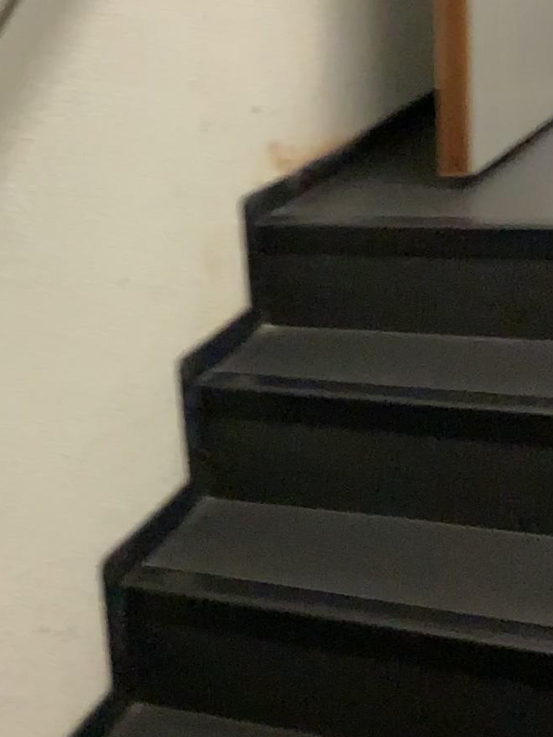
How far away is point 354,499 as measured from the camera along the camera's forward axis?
5.96ft

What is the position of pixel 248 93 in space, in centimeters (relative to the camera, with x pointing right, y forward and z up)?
(-4, 201, 42)

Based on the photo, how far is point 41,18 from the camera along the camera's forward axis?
1.50 meters

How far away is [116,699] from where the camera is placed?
5.53 ft

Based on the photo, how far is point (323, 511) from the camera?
183 cm

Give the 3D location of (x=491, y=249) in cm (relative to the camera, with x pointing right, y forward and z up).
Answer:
(30, 192, 17)

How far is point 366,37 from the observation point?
2.33 meters

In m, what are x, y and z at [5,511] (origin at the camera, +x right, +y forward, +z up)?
(-0.29, 1.44, -0.16)

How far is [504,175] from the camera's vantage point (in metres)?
2.25

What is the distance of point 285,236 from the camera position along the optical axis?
6.57 feet

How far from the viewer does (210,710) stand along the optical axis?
1.67m

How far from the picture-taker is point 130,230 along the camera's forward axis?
1689mm
